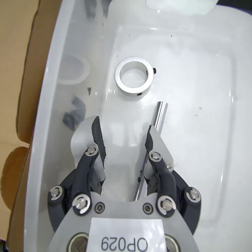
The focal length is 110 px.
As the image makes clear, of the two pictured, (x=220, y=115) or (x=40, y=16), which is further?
(x=220, y=115)

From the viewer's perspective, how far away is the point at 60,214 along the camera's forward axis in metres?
0.059

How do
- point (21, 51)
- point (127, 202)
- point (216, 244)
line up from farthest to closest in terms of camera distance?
1. point (216, 244)
2. point (21, 51)
3. point (127, 202)

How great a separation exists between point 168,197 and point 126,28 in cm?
20.8

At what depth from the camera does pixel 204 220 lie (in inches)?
5.56

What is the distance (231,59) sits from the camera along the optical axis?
15.7cm

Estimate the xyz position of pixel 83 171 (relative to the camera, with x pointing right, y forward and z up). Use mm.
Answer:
(-30, 77, -32)

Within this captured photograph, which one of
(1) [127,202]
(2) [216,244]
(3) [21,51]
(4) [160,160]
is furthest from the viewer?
(2) [216,244]

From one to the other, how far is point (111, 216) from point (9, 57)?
0.605 feet

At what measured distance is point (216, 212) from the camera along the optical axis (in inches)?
5.57

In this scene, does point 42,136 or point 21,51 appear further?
point 21,51

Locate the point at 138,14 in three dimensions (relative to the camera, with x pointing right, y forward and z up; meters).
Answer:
(0.019, 0.164, 0.166)

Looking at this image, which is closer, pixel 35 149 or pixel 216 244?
pixel 35 149

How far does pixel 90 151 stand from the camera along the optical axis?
0.091 metres

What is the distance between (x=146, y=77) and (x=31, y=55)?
12.5cm

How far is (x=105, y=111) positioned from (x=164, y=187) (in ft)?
0.374

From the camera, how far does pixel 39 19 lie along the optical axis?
7.0 centimetres

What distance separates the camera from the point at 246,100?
0.153 meters

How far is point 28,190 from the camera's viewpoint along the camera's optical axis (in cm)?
6.2

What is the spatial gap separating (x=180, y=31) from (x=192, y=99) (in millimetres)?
102

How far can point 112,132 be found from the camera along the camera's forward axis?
15.1cm

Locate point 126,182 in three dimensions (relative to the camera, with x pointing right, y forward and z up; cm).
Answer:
(0.0, 14.6, -7.4)

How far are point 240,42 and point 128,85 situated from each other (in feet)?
0.596
